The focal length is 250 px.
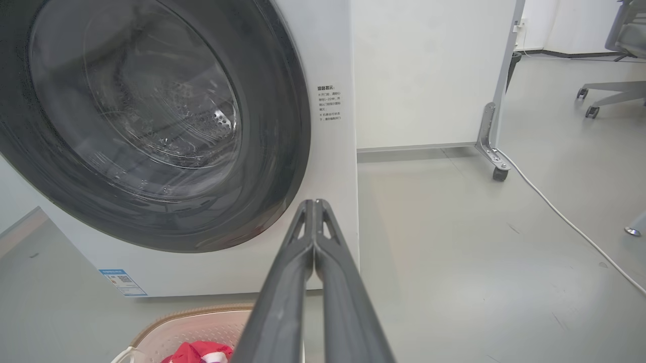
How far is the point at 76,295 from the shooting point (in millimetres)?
698

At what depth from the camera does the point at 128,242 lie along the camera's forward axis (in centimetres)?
46.8

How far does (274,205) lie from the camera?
1.296 feet

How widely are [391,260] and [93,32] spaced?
2.437 ft

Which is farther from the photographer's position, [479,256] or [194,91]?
[479,256]

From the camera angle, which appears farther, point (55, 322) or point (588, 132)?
point (588, 132)

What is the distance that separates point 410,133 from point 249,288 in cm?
83.1

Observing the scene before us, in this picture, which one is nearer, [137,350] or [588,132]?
[137,350]

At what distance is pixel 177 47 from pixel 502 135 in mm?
1444

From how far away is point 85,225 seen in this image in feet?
1.548

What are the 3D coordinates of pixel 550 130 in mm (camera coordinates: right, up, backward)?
(1169, 364, -1235)

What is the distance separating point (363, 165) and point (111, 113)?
3.086ft

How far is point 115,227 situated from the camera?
441 millimetres

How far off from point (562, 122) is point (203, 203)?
180.8cm

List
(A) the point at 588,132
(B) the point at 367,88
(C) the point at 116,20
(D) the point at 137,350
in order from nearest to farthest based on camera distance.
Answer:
(C) the point at 116,20, (D) the point at 137,350, (B) the point at 367,88, (A) the point at 588,132

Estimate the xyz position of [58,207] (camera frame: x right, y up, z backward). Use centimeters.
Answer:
(-50.4, -1.3, -45.1)

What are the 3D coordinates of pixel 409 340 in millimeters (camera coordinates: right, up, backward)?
(182, -294, -517)

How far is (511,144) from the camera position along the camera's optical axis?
1.156m

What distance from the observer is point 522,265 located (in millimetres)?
626

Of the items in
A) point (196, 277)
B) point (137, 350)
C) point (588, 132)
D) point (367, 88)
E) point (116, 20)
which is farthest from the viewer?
point (588, 132)

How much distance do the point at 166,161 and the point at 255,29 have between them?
288 mm

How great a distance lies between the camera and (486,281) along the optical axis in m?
0.604

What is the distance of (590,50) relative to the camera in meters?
2.459
